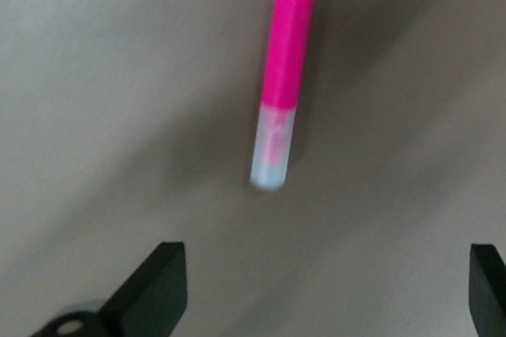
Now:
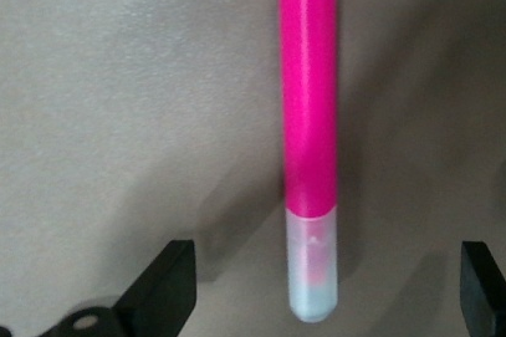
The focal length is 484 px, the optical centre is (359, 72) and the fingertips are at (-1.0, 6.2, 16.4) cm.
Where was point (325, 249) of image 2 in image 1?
[284, 137]
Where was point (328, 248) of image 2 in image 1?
[286, 137]
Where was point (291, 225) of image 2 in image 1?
[263, 115]
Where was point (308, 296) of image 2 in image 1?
[268, 169]
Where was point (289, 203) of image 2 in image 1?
[264, 98]
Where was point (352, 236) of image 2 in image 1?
[299, 141]
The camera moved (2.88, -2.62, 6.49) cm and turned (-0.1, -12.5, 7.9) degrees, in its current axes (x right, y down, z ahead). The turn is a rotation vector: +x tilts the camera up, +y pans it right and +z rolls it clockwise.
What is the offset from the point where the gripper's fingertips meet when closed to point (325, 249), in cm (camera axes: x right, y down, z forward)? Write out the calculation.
In image 1: (284, 137)
Lens distortion: small
Corrected for the turn = (284, 137) rotated by (0.1, 12.5, -7.9) degrees = (399, 138)
Parallax in y = 138 - 249 = -111 px
Pixels from centre = 138 - 72 = 66 px
Depth = (focal length * move down - pixels from centre * move ahead) / parallax = (484 * (-2.62) - 66 * 6.49) / (-111) = (-1268.08 - 428.34) / (-111) = -1696.42 / (-111) = 15.3 cm
Right of the camera = (x - centre x) * depth / focal length = (325 - 359) * 15.3 / 484 = -1.1 cm
Down from the camera = (y - centre y) * depth / focal length = (249 - 72) * 15.3 / 484 = 5.6 cm
Offset = (right, down, depth) - fingertips = (-1.1, 5.6, 15.3) - (-1.0, 6.2, 16.4) = (-0.1, -0.6, -1.1) cm
Would the fingertips close on that exact spot? yes
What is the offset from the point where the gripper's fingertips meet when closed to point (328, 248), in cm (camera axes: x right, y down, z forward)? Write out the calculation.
In image 1: (286, 137)
Lens distortion: small
Corrected for the turn = (286, 137) rotated by (0.1, 12.5, -7.9) degrees = (401, 138)
Parallax in y = 138 - 248 = -110 px
Pixels from centre = 138 - 72 = 66 px
Depth = (focal length * move down - pixels from centre * move ahead) / parallax = (484 * (-2.62) - 66 * 6.49) / (-110) = (-1268.08 - 428.34) / (-110) = -1696.42 / (-110) = 15.4 cm
Right of the camera = (x - centre x) * depth / focal length = (328 - 359) * 15.4 / 484 = -1.0 cm
Down from the camera = (y - centre y) * depth / focal length = (248 - 72) * 15.4 / 484 = 5.6 cm
Offset = (right, down, depth) - fingertips = (-1.0, 5.6, 15.4) - (-1.0, 6.2, 16.4) = (0.0, -0.6, -1.0) cm
Would the fingertips close on that exact spot? yes
